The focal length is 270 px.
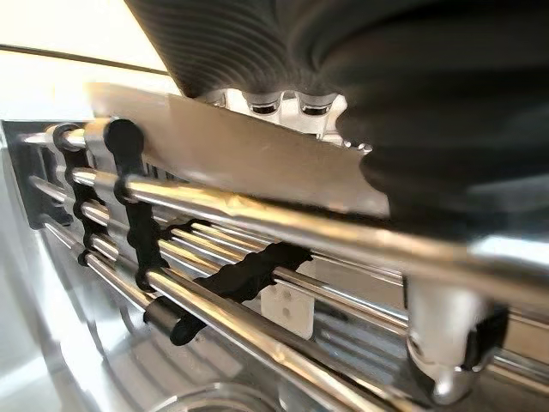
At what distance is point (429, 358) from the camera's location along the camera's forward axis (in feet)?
0.241

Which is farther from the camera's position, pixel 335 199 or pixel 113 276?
pixel 113 276

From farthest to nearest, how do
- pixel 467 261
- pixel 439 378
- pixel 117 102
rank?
pixel 117 102, pixel 439 378, pixel 467 261

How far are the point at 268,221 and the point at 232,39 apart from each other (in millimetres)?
48

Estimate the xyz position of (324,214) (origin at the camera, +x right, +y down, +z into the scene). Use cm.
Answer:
(1.2, -0.2, 7.0)

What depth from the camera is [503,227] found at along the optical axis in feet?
0.167

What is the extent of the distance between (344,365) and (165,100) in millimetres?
104

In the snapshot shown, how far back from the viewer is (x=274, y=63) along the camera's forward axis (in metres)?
0.077

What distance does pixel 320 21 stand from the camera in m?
0.051

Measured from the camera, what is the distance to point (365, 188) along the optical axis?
6.6 centimetres

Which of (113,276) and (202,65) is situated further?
(113,276)

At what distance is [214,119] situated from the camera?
8.7 cm

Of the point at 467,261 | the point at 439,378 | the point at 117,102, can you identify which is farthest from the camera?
the point at 117,102

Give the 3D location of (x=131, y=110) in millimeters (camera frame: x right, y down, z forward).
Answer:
(-57, -43, 104)

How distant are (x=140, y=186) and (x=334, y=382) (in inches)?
3.64

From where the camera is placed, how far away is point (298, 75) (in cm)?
8.1

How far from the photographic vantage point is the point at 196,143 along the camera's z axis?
91 mm

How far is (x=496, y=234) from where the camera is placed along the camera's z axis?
51 mm

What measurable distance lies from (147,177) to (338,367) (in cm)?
9.7

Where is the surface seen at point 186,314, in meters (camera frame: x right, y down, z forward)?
(-0.038, 0.038, 0.109)

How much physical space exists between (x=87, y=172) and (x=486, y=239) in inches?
6.68

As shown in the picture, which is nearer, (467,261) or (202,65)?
(467,261)
